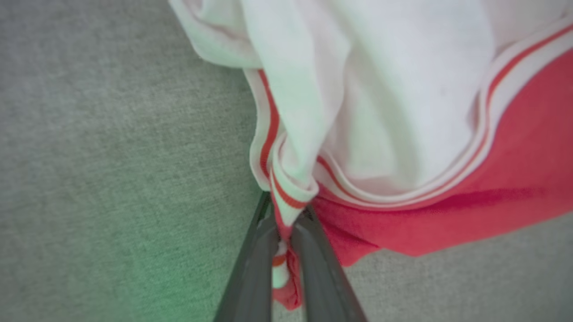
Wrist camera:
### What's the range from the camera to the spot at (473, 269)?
About 118mm.

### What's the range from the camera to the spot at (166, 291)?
About 96mm.

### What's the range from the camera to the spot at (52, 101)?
About 85mm.

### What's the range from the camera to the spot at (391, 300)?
About 115mm.

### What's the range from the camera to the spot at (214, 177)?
About 93mm.

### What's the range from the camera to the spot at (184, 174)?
About 91mm.

